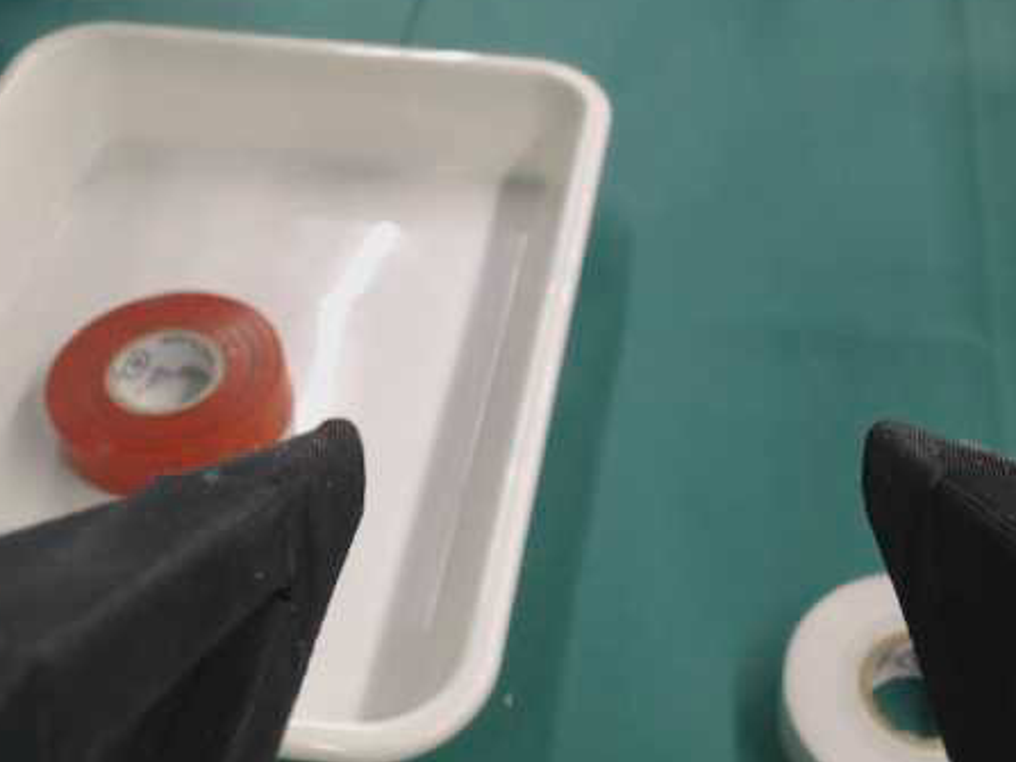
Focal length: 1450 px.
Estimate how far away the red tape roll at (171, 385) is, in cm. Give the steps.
Actual span ≈ 7.3 cm
Opposite edges: (52, 424), (280, 347)
Apparent span = √((280 - 52)² + (424 - 347)²) = 241 px
Depth = focal length · actual span / apparent span = 1450 · 7.3 / 241 = 43.9 cm
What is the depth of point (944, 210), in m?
0.552
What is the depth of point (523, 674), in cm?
41.1
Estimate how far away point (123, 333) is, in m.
0.465
